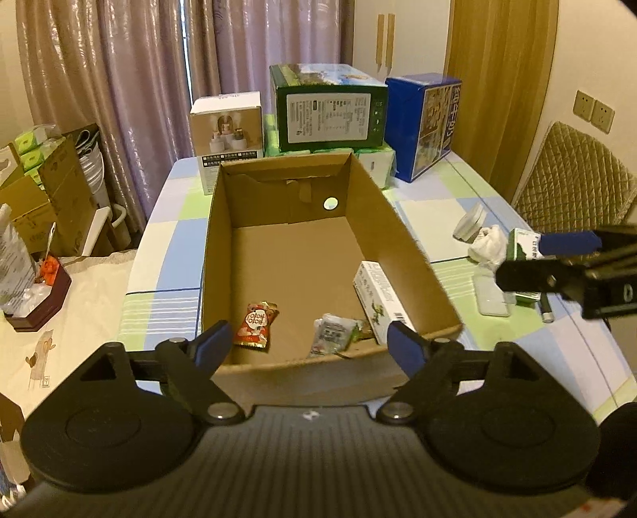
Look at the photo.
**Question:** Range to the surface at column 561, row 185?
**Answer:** About 722 mm

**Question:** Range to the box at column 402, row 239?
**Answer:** About 322 mm

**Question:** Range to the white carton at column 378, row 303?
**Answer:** About 332 mm

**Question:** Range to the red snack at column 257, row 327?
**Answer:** About 347 mm

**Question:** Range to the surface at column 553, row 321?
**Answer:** About 354 mm

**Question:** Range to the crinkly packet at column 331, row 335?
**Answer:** About 335 mm

